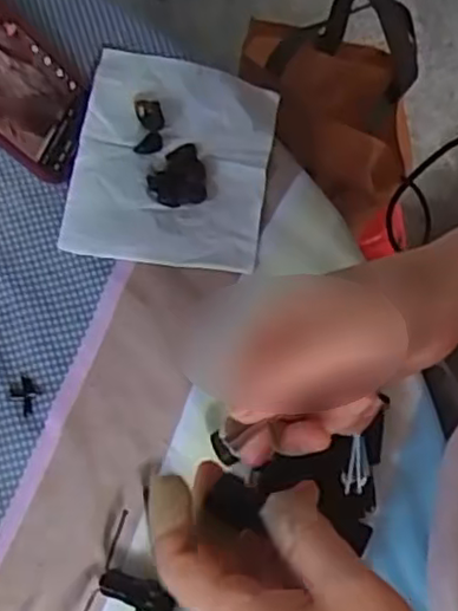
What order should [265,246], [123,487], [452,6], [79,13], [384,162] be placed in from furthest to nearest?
[452,6], [384,162], [79,13], [265,246], [123,487]

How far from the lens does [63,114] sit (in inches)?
22.21

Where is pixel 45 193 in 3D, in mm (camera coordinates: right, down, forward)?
(-132, -80, 567)

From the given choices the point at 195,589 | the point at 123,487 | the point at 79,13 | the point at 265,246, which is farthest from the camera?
the point at 79,13

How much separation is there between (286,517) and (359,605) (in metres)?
0.05

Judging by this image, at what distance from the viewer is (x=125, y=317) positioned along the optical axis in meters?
0.53

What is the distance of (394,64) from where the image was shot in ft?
2.81

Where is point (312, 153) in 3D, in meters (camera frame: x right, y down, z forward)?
(0.098, -0.177, 0.912)

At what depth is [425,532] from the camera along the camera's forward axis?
1.505 ft

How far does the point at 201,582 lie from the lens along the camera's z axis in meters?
0.27

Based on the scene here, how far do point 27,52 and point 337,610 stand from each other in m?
0.43

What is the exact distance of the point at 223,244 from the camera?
53.6 centimetres

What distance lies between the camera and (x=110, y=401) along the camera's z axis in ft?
1.66

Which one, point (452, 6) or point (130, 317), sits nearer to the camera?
point (130, 317)

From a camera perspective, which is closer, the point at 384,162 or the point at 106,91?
the point at 106,91

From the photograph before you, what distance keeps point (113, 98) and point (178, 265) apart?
0.14 meters

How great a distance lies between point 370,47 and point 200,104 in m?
0.39

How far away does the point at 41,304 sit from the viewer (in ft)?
1.77

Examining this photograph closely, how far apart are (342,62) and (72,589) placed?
27.25 inches

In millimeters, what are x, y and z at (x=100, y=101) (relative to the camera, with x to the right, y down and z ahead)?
(-94, -149, 583)

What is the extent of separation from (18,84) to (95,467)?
0.26 meters

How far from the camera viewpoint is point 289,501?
293 millimetres

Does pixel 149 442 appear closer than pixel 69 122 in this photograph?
Yes
